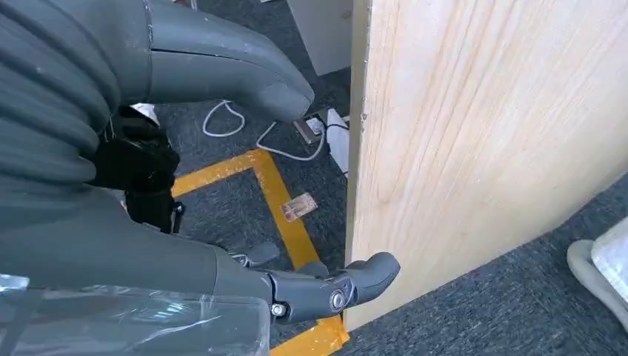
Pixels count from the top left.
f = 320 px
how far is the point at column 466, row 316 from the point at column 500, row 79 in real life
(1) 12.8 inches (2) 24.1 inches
(2)
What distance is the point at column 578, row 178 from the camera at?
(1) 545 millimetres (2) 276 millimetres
(1)
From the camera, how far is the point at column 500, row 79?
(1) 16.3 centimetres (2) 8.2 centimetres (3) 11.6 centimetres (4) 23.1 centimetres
(4)
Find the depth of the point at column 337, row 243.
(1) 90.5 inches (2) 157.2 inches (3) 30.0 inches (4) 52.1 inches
(3)
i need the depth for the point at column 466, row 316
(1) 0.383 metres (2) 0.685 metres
(2)
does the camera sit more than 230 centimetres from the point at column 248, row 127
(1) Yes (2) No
(2)
